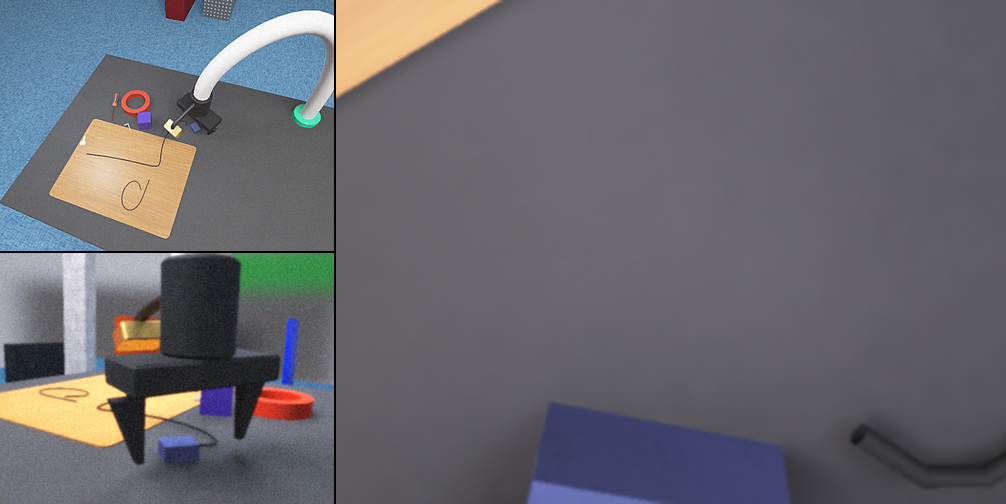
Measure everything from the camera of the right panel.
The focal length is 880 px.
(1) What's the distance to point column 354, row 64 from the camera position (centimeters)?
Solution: 9.9 centimeters
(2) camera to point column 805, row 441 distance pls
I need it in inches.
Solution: 5.0 inches
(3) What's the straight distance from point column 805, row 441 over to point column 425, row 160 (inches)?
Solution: 2.6 inches
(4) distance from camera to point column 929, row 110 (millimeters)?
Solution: 103 millimeters
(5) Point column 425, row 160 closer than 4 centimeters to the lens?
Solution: no
